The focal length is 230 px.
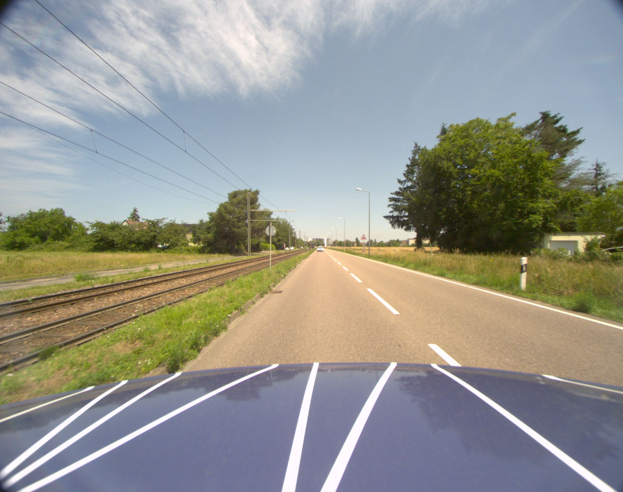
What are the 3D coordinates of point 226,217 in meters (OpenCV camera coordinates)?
(-15.96, -5.25, 43.76)

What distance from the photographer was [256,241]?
204 feet

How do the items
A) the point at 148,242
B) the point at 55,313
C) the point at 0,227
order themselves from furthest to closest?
the point at 0,227, the point at 148,242, the point at 55,313

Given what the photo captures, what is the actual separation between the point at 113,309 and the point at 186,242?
4820 centimetres

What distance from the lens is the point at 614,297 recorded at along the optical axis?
5451mm

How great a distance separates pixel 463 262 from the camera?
40.6ft

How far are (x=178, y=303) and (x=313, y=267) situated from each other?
10950 millimetres

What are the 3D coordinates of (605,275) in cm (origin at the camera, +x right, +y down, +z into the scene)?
(802, 82, 605)

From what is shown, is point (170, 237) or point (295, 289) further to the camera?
point (170, 237)

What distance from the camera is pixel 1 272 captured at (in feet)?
45.4

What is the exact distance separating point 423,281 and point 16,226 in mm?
88213

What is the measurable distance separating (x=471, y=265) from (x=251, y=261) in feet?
80.5

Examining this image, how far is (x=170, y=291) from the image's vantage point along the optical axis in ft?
33.7

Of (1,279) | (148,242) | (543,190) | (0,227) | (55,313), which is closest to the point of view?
(55,313)

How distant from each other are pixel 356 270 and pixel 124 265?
21.2 metres

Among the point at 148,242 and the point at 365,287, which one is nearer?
the point at 365,287

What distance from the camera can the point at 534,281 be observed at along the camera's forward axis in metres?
7.47

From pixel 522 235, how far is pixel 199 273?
93.7 feet

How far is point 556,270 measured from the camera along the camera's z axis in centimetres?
753

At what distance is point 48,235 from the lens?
60.3 metres

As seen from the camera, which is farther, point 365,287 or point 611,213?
point 611,213

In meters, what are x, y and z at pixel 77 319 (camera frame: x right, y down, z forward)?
(-6.37, 2.00, 6.40)

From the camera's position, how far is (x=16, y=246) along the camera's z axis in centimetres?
5080
